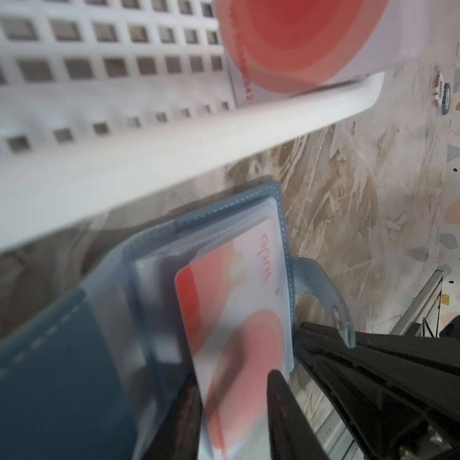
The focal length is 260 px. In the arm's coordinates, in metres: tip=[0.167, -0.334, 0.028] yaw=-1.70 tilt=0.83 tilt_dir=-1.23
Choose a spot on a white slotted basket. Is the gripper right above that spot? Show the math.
White slotted basket: at (45, 109)
Spot straight below the gripper: (222, 384)
Gap right in the image ~ -0.046 m
Gap up in the image ~ 0.085 m
Image right, in the arm's axes = (cos(yaw), sin(yaw)) = (cos(-1.70), sin(-1.70)) = (-0.129, -0.992)
Image up, in the arm's axes = (-sin(yaw), cos(yaw)) = (0.992, -0.129)
Move = gap right * image right + gap up * image up = -0.046 * (-0.129, -0.992) + 0.085 * (0.992, -0.129) = (0.090, 0.035) m
Target = tip + move = (0.167, -0.334) + (0.090, 0.035) = (0.257, -0.299) m
Length of the move = sqrt(0.090**2 + 0.035**2) = 0.097 m
Lined up (within 0.02 m)? 0.097 >= 0.02, so no
